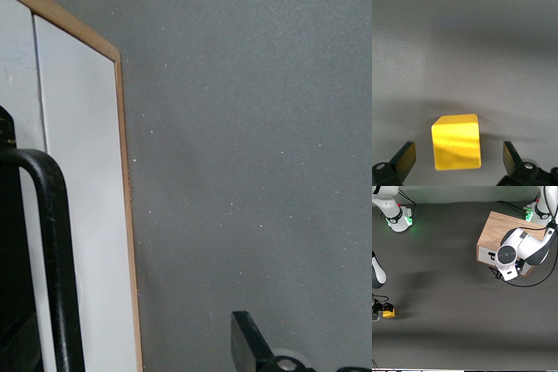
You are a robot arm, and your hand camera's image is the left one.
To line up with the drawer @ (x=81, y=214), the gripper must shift left.
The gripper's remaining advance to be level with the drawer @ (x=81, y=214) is 58 mm.
